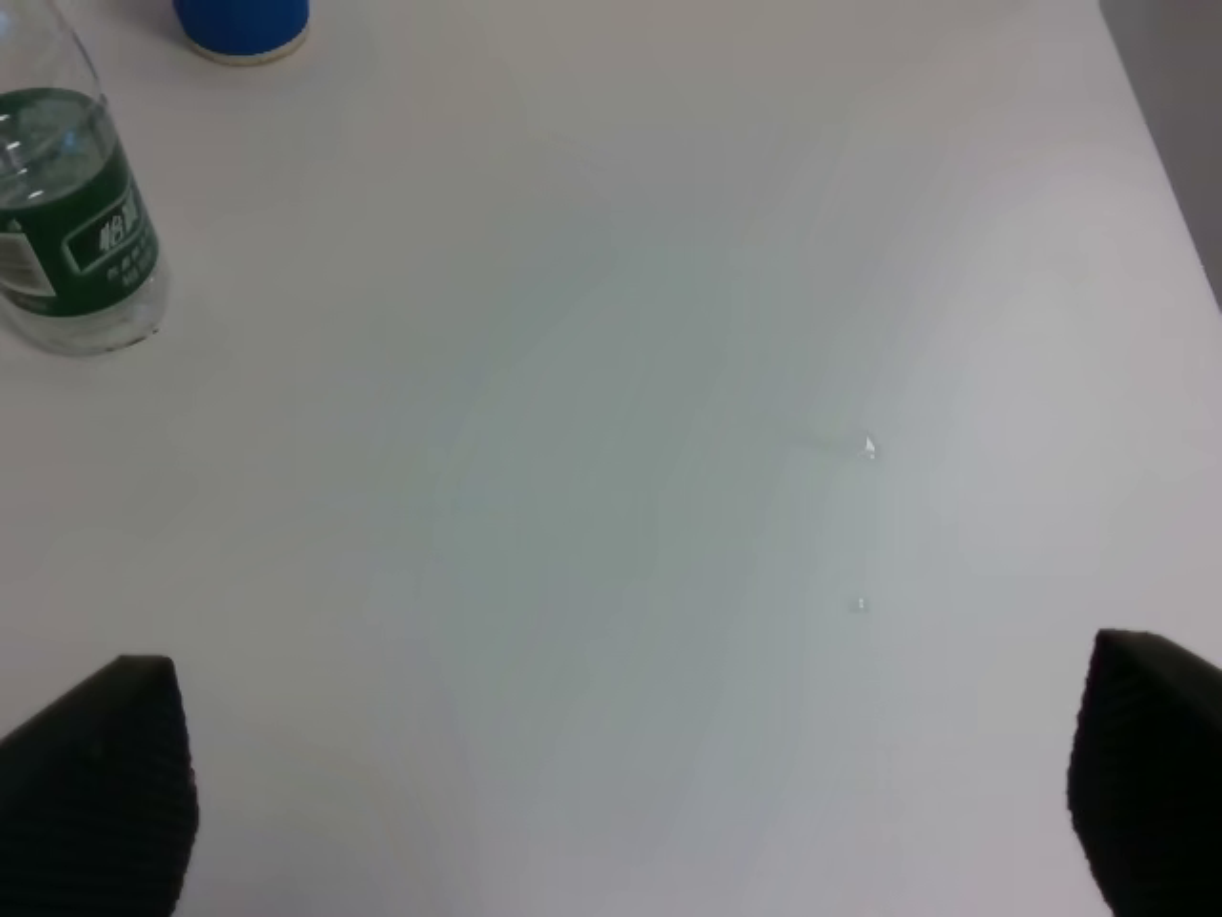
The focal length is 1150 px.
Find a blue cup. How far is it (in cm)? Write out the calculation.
Location: (226, 29)
Endpoints: (186, 32), (304, 32)
Size in the image = 304 - 186 = 118 px
Real size: about 5.2 cm
Depth = focal length * real size / size in the image = 1150 * 5.2 / 118 = 50.7 cm
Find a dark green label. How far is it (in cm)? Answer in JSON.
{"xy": [79, 239], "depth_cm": 39.0}
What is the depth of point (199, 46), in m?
0.532
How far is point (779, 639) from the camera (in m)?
0.385
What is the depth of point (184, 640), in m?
0.371
